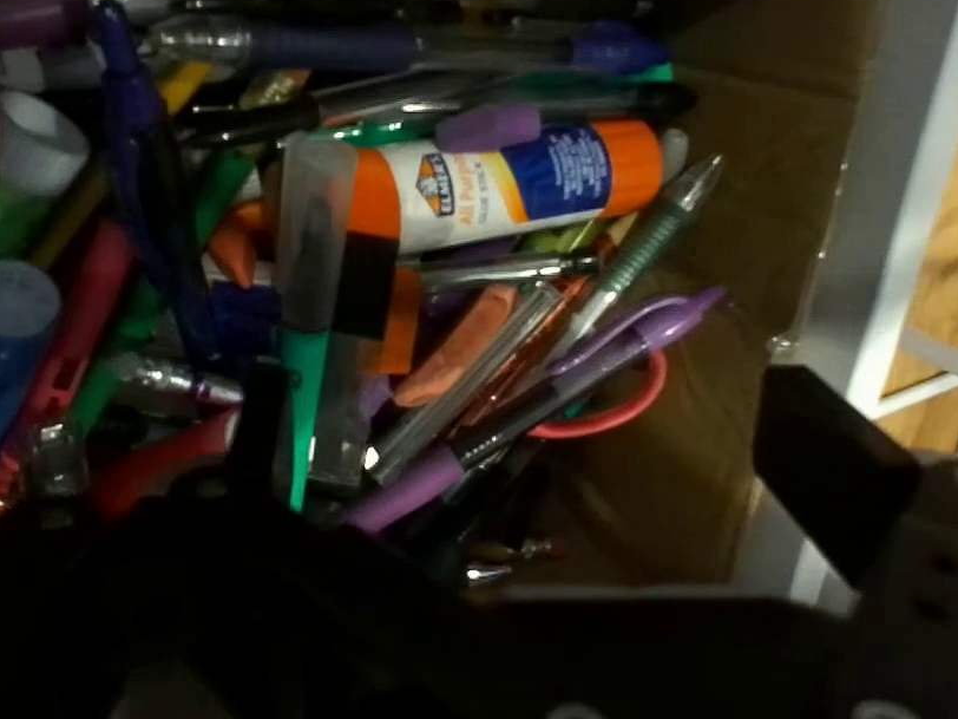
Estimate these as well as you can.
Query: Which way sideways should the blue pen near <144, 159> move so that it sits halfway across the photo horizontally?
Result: Right
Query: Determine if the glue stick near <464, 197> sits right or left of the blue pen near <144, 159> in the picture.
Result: Right
